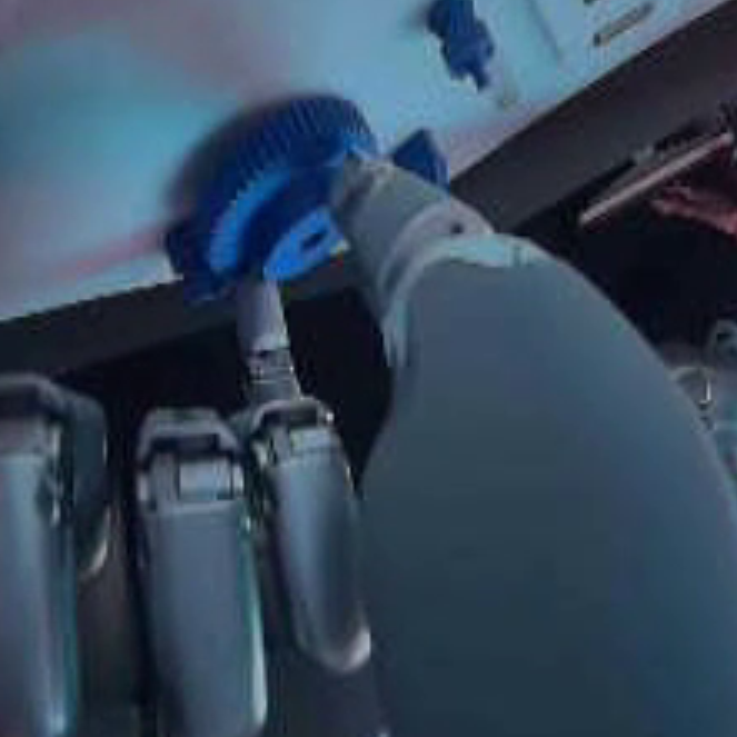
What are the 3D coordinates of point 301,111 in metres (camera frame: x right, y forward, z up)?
(-0.019, 0.118, 0.057)

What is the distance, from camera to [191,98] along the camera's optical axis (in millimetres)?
93

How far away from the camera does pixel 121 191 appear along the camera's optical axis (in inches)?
4.33

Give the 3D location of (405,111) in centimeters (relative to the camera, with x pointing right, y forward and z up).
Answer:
(1.3, 15.3, 7.4)

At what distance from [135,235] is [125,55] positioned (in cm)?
7.2

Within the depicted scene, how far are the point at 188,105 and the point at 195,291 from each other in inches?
2.45

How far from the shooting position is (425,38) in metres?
0.114

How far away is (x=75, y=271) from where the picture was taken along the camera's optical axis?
0.432 feet

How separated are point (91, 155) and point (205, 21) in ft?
0.127

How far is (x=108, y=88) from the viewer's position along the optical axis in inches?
2.97

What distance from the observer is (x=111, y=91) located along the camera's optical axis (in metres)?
0.077

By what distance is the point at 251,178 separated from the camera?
118 millimetres

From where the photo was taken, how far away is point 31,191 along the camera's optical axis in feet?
0.284

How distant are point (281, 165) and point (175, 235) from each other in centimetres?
4.9

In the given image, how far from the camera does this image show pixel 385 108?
0.475 ft

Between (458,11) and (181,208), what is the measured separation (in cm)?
9.6

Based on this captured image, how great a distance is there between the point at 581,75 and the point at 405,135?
0.095 metres

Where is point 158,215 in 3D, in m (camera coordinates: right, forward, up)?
(-0.067, 0.133, 0.039)
